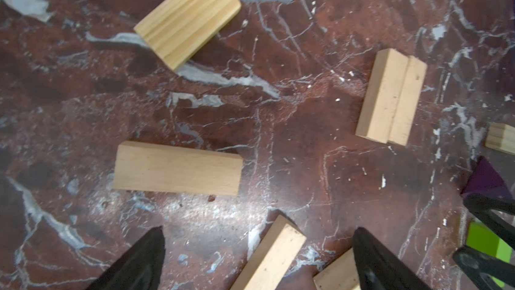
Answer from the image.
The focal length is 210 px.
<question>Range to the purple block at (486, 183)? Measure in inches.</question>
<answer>9.4 inches</answer>
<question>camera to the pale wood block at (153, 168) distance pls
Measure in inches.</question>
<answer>4.9 inches</answer>
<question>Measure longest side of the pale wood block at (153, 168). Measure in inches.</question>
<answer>3.0 inches</answer>
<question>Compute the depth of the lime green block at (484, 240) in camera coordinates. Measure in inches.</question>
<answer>9.8 inches</answer>
